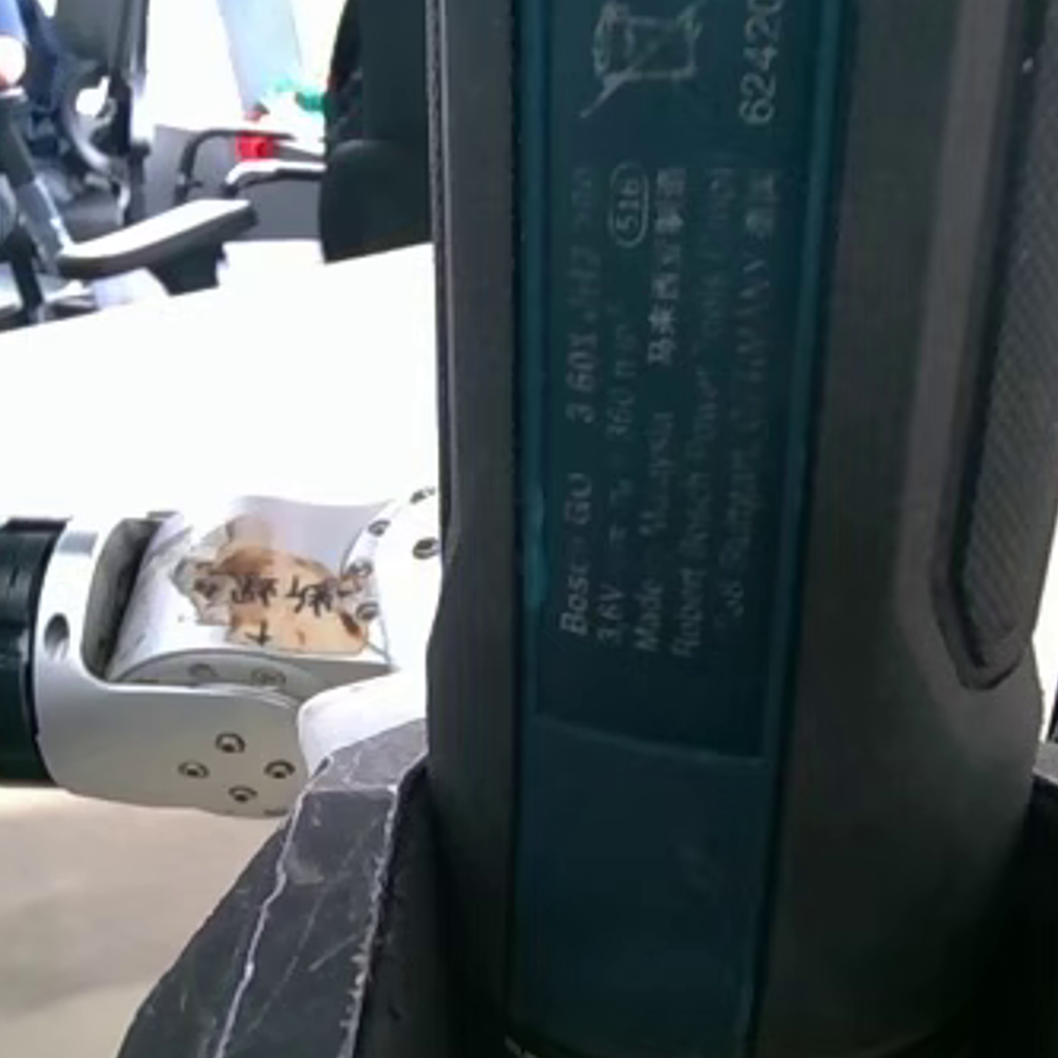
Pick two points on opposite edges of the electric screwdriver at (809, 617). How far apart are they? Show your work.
True size ≈ 3.2 cm
Opposite edges: (440, 617), (1034, 617)
Size in the image = 1034 - 440 = 594 px
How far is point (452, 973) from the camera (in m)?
0.080
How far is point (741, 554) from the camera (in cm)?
6.2
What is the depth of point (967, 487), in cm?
6.2
